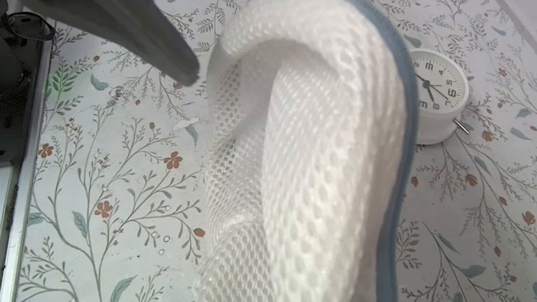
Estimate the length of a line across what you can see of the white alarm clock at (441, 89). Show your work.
True span: about 10.9 cm
Edge pixels: (438, 52), (445, 139)
Span in pixels = sqrt((445 - 438)^2 + (139 - 52)^2) = 87 px
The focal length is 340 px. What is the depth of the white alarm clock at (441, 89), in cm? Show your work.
Depth = focal length * true span / span in pixels = 340 * 10.9 / 87 = 42.6 cm
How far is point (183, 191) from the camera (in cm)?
36.4
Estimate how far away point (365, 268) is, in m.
0.085
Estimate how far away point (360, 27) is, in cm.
9.2
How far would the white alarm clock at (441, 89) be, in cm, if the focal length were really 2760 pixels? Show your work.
Depth = focal length * true span / span in pixels = 2760 * 10.9 / 87 = 345.8 cm
